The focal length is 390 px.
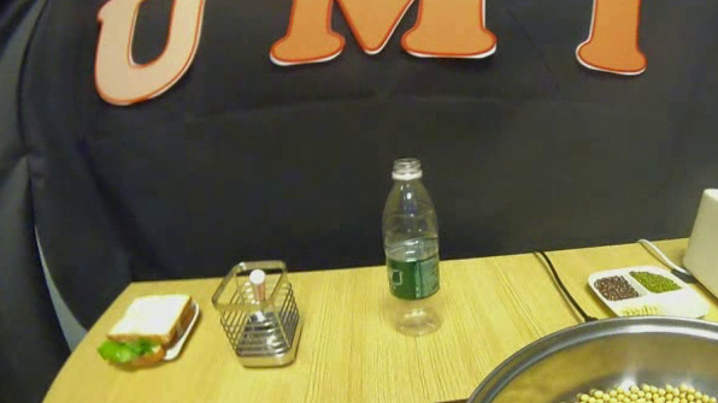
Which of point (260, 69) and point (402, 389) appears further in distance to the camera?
point (260, 69)

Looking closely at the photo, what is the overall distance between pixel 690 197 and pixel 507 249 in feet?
1.457

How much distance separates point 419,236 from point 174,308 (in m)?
0.359

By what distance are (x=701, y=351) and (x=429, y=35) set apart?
62.8 cm

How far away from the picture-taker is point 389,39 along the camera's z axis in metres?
0.607

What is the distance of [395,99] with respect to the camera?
637 mm

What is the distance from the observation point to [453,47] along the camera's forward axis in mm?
599

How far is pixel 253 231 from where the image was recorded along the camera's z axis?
73.3 cm

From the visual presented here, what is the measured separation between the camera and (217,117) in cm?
67.5

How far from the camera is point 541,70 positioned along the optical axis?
1.932ft

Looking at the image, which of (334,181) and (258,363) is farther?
(334,181)

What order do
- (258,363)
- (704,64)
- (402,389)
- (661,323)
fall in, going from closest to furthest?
(661,323) < (402,389) < (258,363) < (704,64)

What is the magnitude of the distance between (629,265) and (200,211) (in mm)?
790

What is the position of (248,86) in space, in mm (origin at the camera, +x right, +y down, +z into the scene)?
(-212, -235, 654)

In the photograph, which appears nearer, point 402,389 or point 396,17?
point 402,389

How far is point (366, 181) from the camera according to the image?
68.3 centimetres

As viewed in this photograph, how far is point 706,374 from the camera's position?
134 mm

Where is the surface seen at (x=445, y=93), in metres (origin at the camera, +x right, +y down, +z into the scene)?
(0.133, -0.212, 0.624)

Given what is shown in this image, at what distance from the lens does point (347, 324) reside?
45.2 centimetres

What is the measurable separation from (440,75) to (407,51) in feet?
0.243

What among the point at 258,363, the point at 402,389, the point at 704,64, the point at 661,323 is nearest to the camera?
the point at 661,323

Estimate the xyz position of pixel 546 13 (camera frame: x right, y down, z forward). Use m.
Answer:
(0.289, -0.397, 0.557)

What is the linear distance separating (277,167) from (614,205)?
0.651 m
